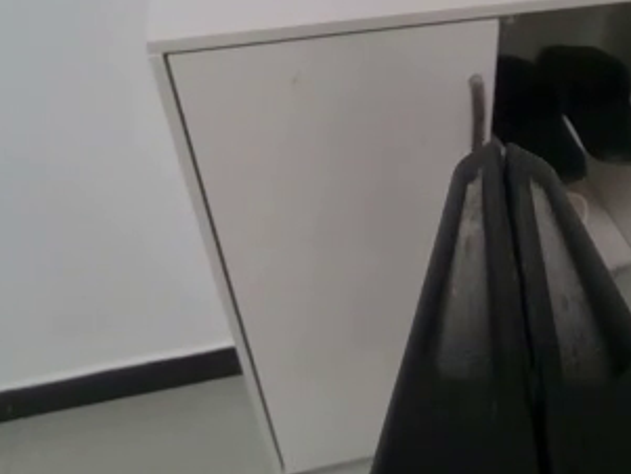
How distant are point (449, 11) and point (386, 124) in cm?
9.7

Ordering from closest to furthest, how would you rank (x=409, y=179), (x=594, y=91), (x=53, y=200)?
(x=409, y=179), (x=594, y=91), (x=53, y=200)

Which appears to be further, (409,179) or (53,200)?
(53,200)

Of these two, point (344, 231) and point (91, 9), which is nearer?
point (344, 231)

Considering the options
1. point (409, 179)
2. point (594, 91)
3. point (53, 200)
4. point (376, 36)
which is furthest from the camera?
point (53, 200)

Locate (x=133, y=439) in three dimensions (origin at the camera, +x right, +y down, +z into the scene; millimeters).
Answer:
(-252, 286, 1064)

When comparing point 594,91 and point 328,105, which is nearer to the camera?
point 328,105

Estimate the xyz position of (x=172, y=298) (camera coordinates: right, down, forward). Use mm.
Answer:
(-186, 81, 989)

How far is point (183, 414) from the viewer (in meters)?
1.081

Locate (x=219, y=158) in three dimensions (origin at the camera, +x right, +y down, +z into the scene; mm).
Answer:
(-65, -56, 501)

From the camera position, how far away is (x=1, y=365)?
1033 mm

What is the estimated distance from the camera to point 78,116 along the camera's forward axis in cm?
77.1

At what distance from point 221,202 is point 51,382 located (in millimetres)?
651

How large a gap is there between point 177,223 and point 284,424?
0.932 ft

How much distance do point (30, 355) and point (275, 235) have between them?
0.598m

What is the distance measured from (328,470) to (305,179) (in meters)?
0.578

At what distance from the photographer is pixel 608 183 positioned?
2.662 ft

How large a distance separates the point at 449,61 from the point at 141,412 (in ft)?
2.631

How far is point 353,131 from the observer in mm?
502

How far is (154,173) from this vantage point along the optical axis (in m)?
0.833

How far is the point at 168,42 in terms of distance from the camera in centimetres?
43.5

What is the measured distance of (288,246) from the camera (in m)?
0.573

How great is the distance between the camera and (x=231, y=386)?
1.099 metres
